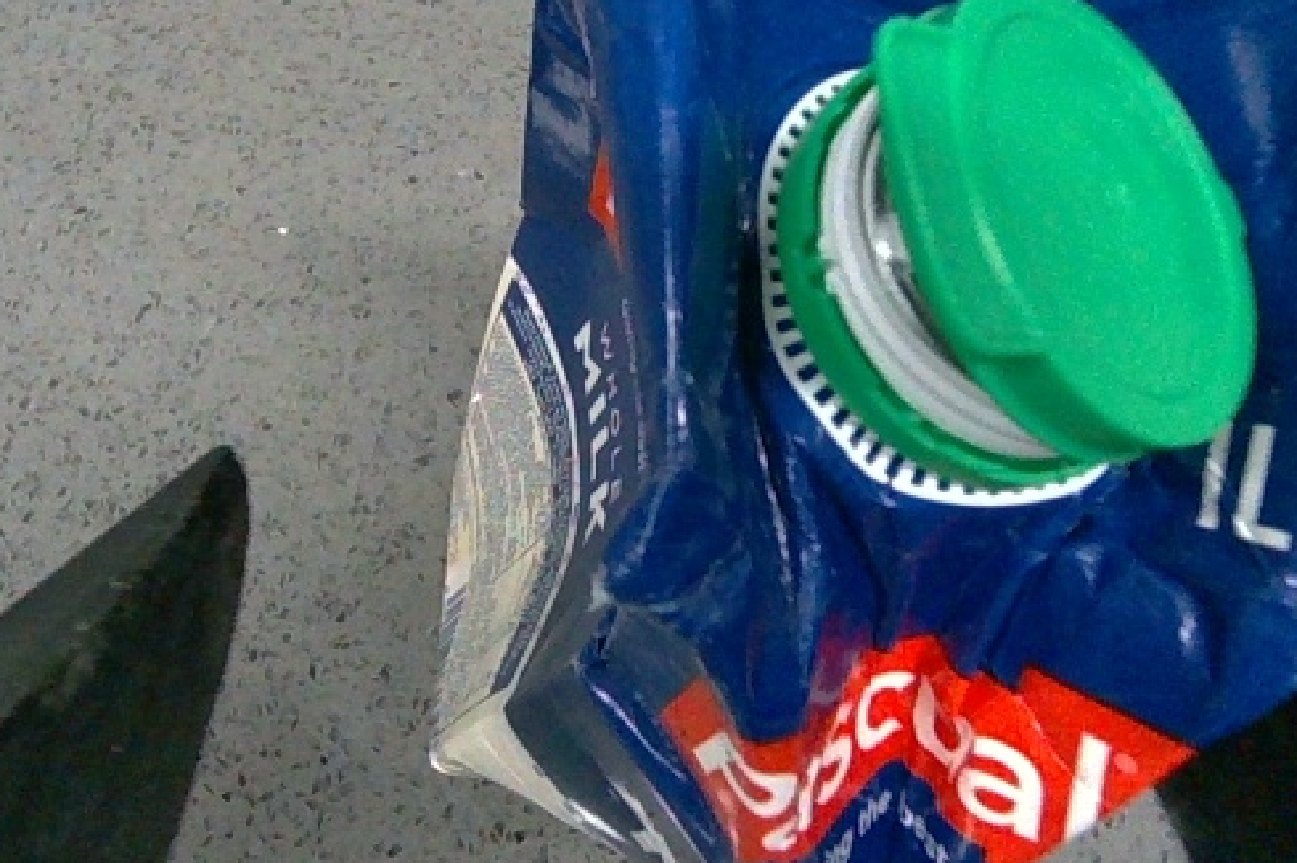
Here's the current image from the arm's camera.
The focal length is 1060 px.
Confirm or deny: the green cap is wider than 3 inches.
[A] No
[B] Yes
A
